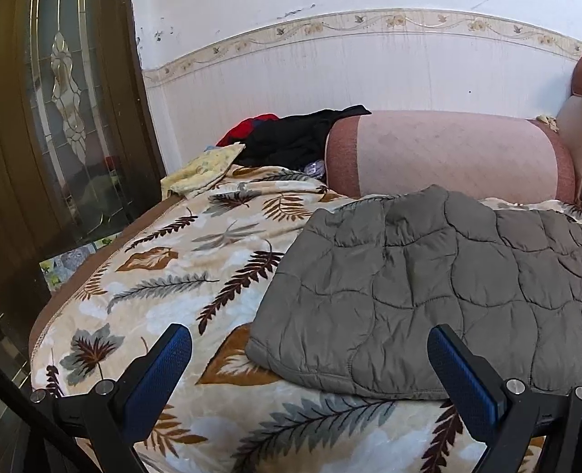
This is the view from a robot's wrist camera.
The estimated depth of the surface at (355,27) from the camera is 78 centimeters.
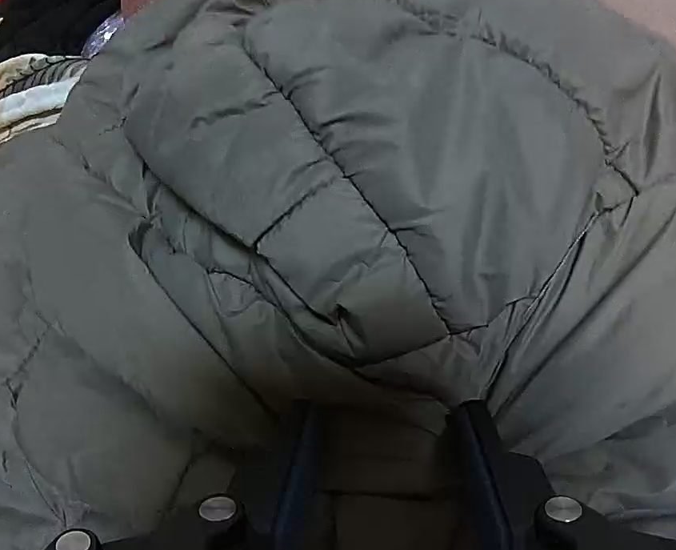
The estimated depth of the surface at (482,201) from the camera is 11 centimeters.
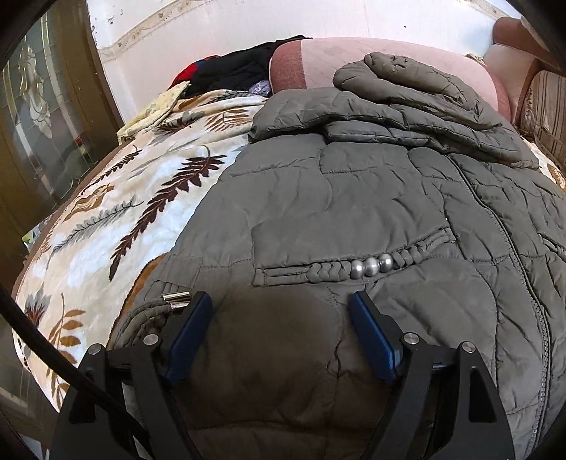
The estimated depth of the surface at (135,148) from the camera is 48 centimeters.
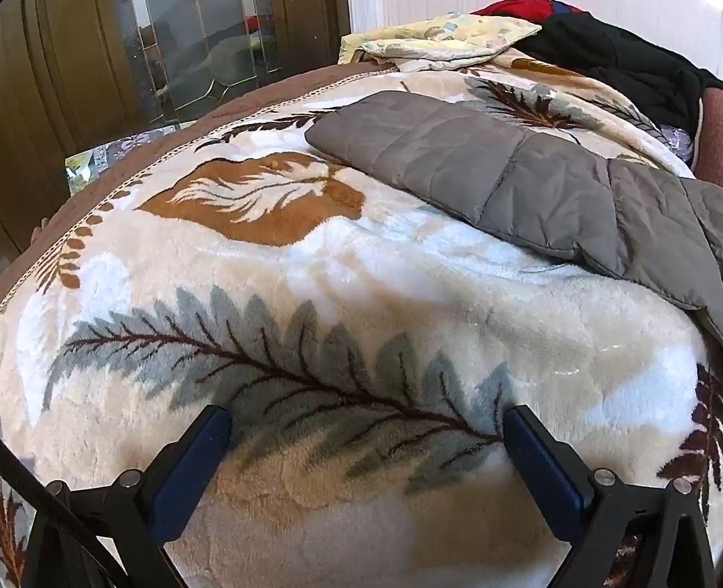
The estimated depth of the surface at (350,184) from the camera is 19 centimeters.
